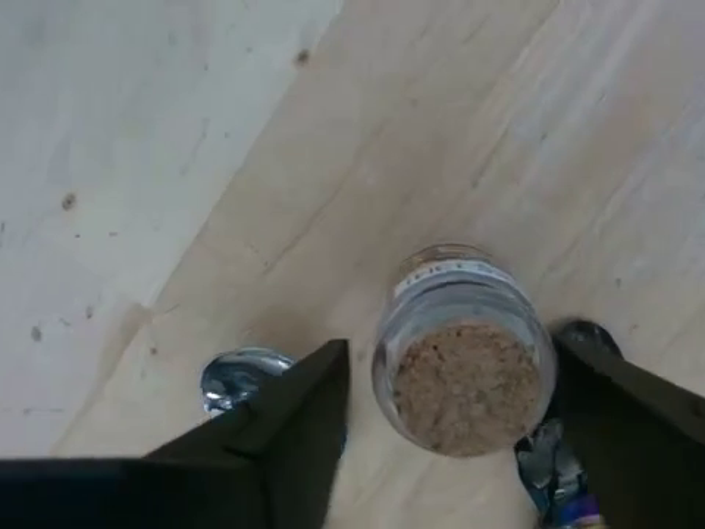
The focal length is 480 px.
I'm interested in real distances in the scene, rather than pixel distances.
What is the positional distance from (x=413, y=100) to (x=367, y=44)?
0.020 metres

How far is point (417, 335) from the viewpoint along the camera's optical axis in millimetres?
94

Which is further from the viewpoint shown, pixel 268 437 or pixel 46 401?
pixel 46 401

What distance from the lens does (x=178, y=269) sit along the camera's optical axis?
0.156 metres

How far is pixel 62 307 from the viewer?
165 millimetres

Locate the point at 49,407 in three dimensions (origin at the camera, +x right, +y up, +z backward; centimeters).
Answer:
(-10.4, -5.0, -17.5)

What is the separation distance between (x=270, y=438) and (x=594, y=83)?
0.409 ft

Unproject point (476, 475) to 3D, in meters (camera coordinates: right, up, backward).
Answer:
(0.043, -0.074, -0.161)

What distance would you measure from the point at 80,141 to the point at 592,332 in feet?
0.541

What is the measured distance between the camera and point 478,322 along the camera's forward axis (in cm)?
9.1

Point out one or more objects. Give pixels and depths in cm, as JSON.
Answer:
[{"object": "small spice jar", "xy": [461, 350], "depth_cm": 9.2}]

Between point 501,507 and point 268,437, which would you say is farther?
point 501,507

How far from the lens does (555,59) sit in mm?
127

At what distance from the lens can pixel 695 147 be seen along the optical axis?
0.127 meters

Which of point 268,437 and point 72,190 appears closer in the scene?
point 268,437

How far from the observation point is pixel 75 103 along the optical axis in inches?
5.81

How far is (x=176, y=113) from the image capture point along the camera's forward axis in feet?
0.475
